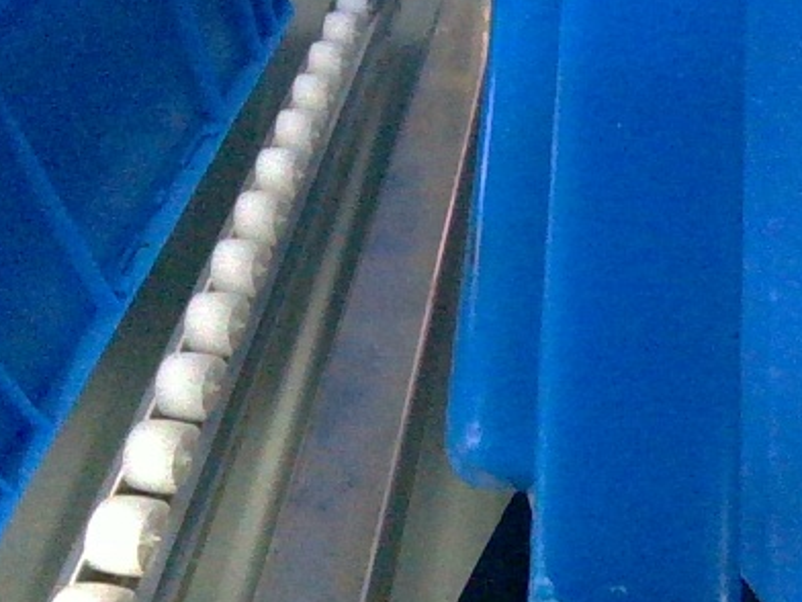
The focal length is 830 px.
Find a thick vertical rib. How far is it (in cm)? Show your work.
Location: (635, 334)
Edges: (542, 310), (738, 312)
Span in the image = sqrt((738 - 542)^2 + (312 - 310)^2) = 196 px
Real span: about 1.5 cm
Distance from the camera = focal length * real span / span in the image = 830 * 1.5 / 196 = 6.4 cm
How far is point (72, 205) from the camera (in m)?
0.332
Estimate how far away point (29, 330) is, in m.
0.314
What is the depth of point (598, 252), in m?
0.064
